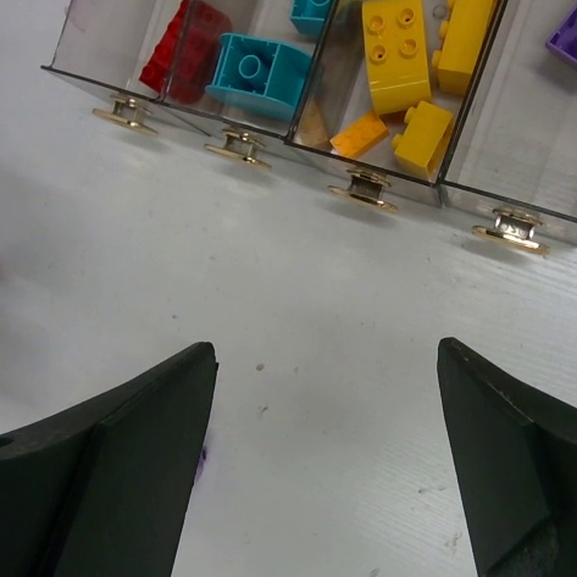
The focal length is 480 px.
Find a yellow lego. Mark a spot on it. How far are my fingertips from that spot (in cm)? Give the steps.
Where the fingertips would meet: pixel (325, 350), depth: about 14.9 cm
Yellow lego: pixel (393, 18), depth: about 24.9 cm
Forward = object depth - fingertip depth = 24.9 - 14.9 = 10.0 cm
Right of the fingertips: about 3.2 cm
Down from the fingertips: about -15.9 cm
Distance = sqrt(forward^2 + right^2 + down^2) = sqrt(10.0^2 + 3.2^2 + (-15.9)^2) = 19.1 cm
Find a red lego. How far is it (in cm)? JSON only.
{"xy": [195, 61], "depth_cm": 27.7}
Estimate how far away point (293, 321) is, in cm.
30.5
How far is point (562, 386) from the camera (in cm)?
26.7
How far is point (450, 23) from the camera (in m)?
0.249
